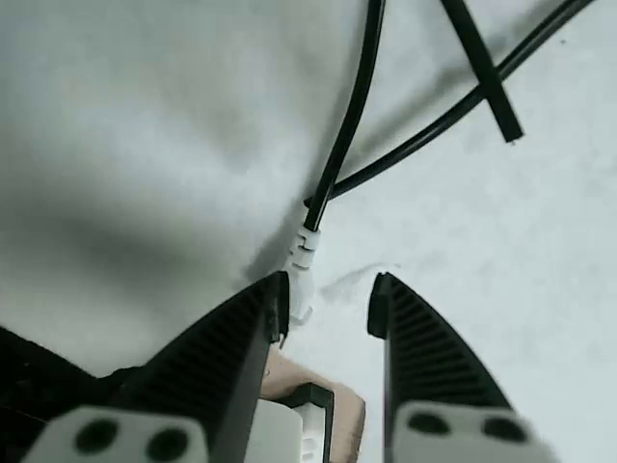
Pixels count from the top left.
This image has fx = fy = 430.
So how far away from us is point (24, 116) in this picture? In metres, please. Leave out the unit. 0.143
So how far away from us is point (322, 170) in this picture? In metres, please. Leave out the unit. 0.147
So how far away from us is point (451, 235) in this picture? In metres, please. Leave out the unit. 0.157
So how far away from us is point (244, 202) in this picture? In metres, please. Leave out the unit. 0.154
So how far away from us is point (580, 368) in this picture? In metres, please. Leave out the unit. 0.186
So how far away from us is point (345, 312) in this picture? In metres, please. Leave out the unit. 0.177
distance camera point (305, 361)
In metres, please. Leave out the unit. 0.192
